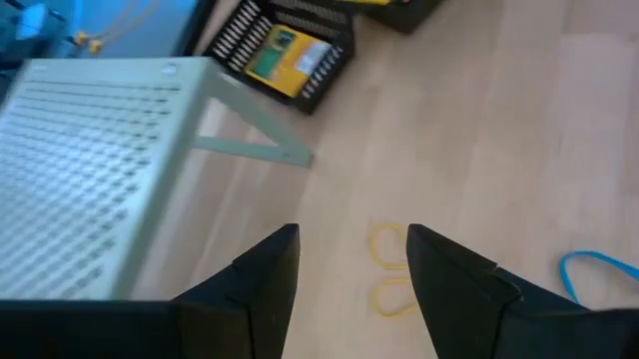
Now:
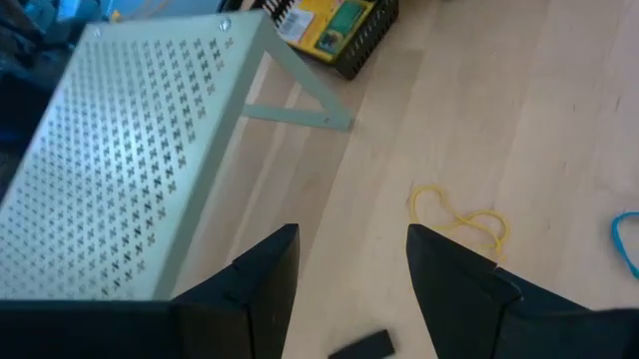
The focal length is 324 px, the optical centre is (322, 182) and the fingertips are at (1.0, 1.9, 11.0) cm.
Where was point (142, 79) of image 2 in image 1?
[85, 121]
